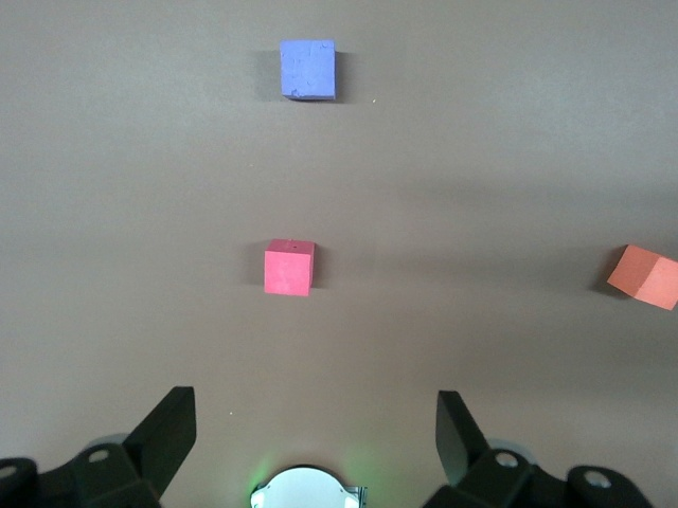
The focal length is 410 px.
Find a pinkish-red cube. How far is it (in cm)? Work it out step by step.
Pixel: (288, 258)
Endpoints: (286, 294), (290, 241)
Span in pixels = √((290 − 286)² + (294 − 241)²) = 53 px
Physical span ≈ 7.4 cm
Distance = focal length × physical span / span in pixels = 410 × 7.4 / 53 = 57.2 cm
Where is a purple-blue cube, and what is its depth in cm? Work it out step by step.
Pixel: (307, 60)
Endpoints: (281, 70), (334, 69)
Span in pixels = √((334 − 281)² + (70 − 69)²) = 53 px
Physical span ≈ 6.0 cm
Distance = focal length × physical span / span in pixels = 410 × 6.0 / 53 = 46.4 cm
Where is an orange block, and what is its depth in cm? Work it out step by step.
Pixel: (646, 275)
Endpoints: (639, 300), (656, 254)
Span in pixels = √((656 − 639)² + (300 − 254)²) = 49 px
Physical span ≈ 6.3 cm
Distance = focal length × physical span / span in pixels = 410 × 6.3 / 49 = 52.7 cm
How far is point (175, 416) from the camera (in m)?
0.133
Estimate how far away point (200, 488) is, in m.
0.724
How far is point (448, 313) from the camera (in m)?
0.618
